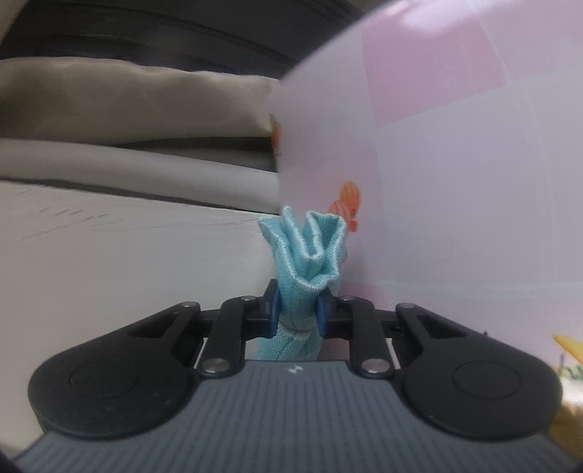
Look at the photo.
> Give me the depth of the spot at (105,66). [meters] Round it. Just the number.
0.16
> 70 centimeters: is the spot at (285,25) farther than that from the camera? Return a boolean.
false
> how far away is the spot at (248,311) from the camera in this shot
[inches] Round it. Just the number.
4
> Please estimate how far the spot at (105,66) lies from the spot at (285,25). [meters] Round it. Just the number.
0.30
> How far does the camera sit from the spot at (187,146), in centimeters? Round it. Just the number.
24
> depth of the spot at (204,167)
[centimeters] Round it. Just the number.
23
